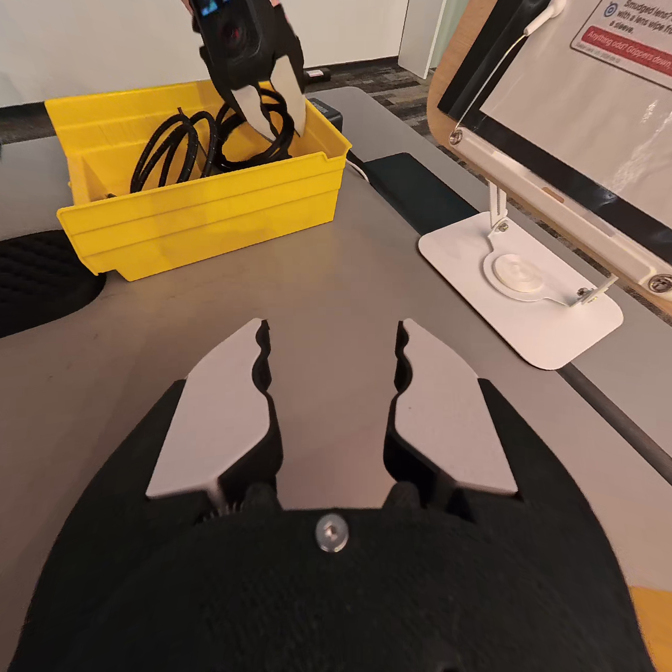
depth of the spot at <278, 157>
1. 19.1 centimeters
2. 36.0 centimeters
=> 2.
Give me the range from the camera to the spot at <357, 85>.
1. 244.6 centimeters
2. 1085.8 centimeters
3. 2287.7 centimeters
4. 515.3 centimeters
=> 1.
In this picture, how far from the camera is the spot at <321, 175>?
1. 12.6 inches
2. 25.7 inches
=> 1.
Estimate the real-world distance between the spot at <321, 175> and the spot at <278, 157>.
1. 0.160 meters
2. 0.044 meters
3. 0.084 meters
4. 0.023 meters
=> 3.
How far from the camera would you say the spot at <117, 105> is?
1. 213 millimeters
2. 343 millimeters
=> 2.
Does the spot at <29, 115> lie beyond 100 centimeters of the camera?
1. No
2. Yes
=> 2.
